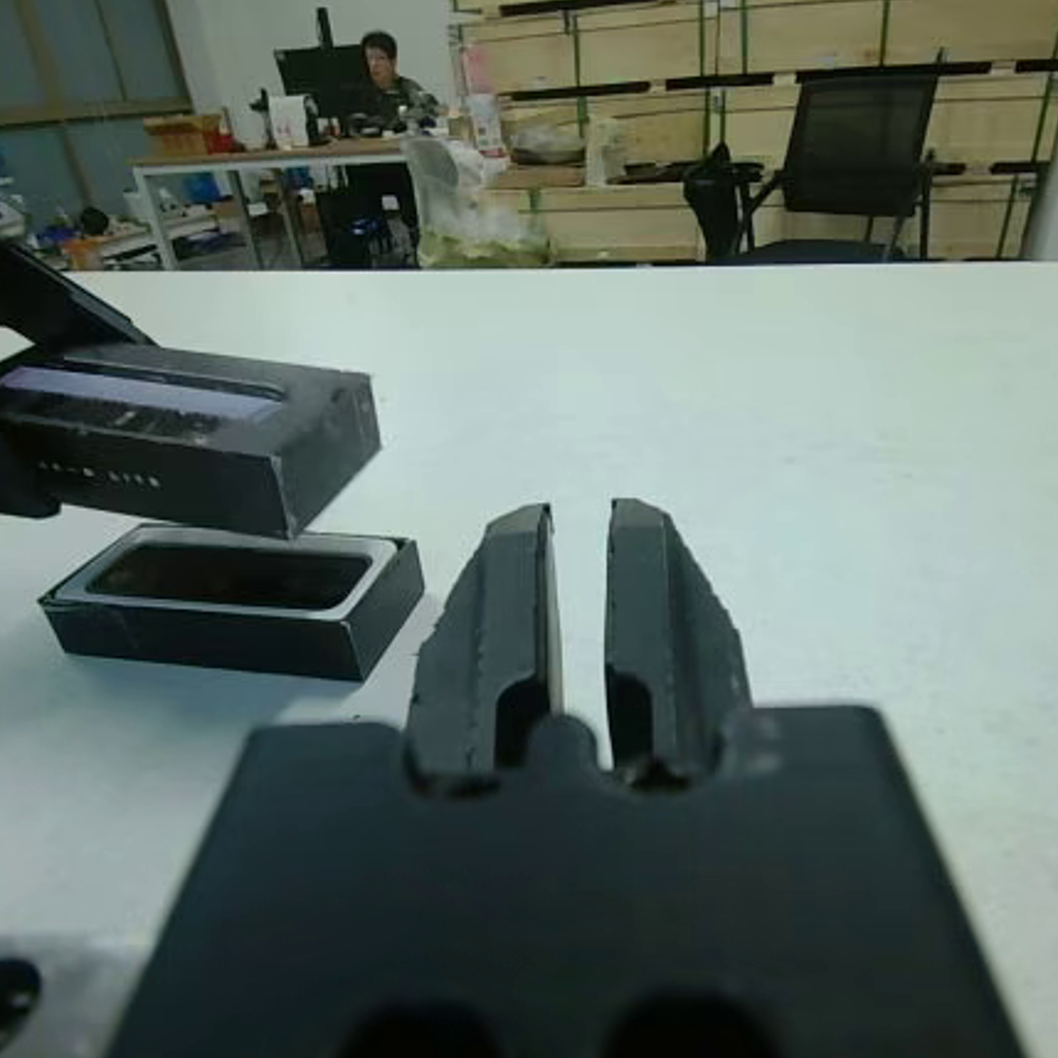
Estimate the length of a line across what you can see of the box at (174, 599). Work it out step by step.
Real size ≈ 11.2 cm
Edges: (48, 592), (408, 612)
Size in pixels = sqrt((408 - 48)^2 + (612 - 592)^2) = 361 px
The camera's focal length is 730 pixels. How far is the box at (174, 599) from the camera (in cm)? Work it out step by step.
Distance = focal length * real size / size in pixels = 730 * 11.2 / 361 = 22.6 cm
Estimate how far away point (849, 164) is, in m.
2.23
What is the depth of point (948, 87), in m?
2.40
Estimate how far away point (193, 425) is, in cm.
20.1
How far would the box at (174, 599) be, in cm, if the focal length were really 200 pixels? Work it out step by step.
Distance = focal length * real size / size in pixels = 200 * 11.2 / 361 = 6.2 cm
